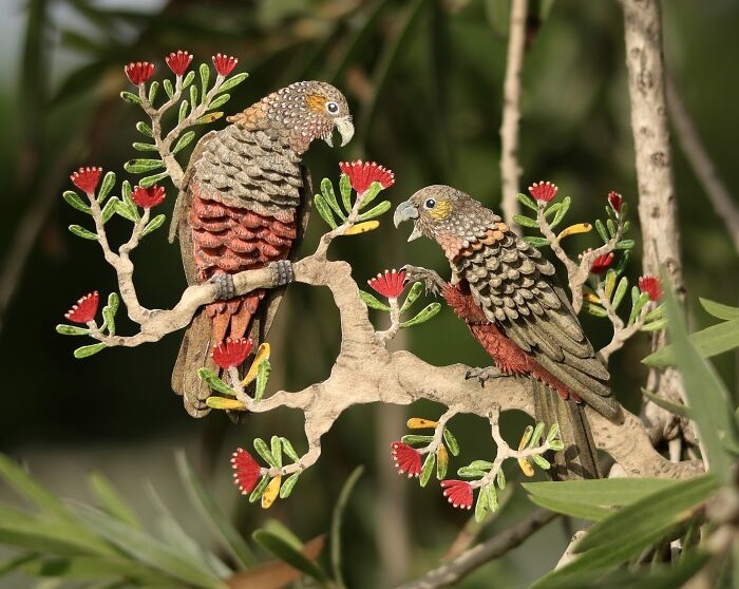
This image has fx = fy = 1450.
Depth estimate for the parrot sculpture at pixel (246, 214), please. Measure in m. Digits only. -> 0.248
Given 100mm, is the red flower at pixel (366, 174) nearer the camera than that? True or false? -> false
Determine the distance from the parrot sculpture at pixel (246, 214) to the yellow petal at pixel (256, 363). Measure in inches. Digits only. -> 1.0
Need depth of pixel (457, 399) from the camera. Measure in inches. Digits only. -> 9.8
